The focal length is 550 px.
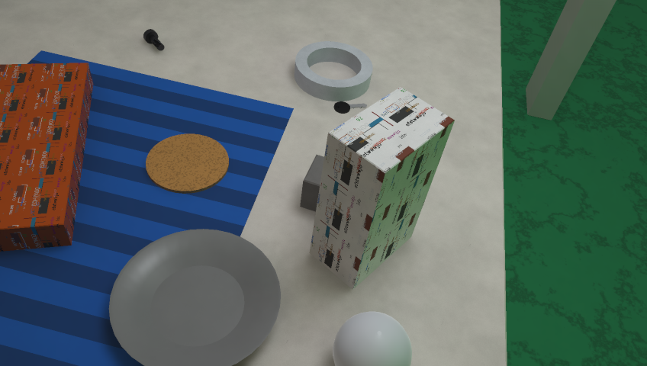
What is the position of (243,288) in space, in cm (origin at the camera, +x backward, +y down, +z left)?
(-52.2, 10.1, 7.6)

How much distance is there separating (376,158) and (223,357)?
212 millimetres

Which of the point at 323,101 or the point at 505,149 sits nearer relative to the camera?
the point at 323,101

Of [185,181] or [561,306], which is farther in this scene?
[561,306]

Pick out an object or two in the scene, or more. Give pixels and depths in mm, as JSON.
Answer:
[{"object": "plate", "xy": [194, 300], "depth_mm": 508}, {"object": "key", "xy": [346, 107], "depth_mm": 730}, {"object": "box", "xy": [376, 183], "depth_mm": 432}]

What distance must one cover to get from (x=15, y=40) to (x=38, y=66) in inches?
5.13

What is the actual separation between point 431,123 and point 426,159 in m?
0.032

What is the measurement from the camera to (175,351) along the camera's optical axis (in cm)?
46.8

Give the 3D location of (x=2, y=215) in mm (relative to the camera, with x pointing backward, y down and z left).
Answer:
(-513, 30, 301)

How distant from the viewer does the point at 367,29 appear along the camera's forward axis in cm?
87.5

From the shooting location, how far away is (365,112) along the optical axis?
46.5 cm

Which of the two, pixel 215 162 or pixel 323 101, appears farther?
pixel 323 101

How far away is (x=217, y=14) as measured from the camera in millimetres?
855

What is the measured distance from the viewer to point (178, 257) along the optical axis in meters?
0.532

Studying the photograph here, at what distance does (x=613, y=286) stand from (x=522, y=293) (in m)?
0.264

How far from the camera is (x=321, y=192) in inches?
19.42

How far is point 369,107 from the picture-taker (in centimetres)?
47.0

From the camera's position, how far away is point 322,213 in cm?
51.0
